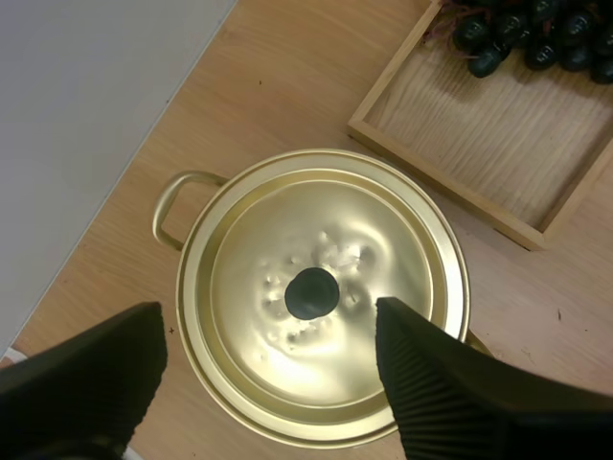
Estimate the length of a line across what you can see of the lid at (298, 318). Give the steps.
True size: about 17.1 cm
Edge pixels: (226, 411), (408, 178)
Size in the image = sqrt((408 - 226)^2 + (411 - 178)^2) = 296 px
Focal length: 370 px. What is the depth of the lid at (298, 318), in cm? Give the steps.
Depth = focal length * true size / size in the image = 370 * 17.1 / 296 = 21.4 cm
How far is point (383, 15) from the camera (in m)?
0.297
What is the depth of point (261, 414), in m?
0.216
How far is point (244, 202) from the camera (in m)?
0.229
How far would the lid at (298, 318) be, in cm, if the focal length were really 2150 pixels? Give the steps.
Depth = focal length * true size / size in the image = 2150 * 17.1 / 296 = 124.2 cm
